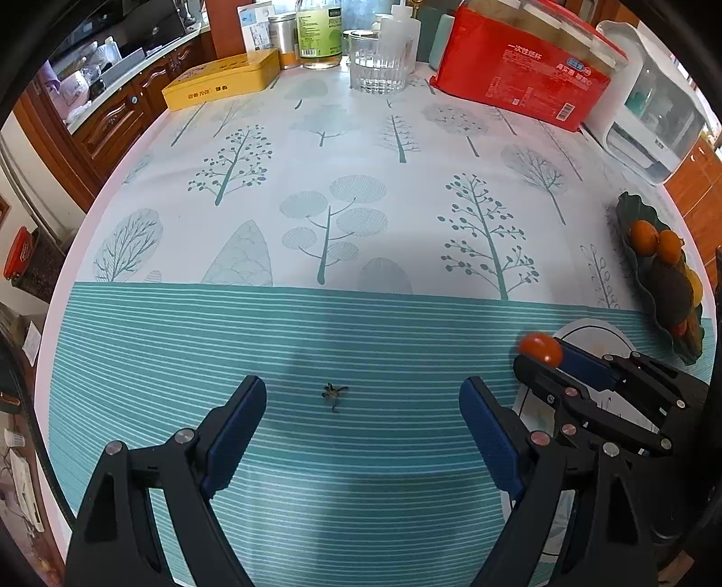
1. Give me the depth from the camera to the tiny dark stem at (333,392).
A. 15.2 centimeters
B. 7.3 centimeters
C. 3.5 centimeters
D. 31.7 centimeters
A.
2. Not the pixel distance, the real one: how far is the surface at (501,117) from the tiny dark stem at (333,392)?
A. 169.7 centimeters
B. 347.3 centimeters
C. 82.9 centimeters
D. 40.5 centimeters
D.
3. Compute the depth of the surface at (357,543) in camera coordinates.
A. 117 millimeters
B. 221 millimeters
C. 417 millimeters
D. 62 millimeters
A.
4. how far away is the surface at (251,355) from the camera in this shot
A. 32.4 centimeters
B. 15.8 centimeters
B.
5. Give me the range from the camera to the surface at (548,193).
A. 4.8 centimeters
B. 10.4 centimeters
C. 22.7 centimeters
C.
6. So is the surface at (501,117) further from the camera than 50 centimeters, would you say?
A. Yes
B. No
B.
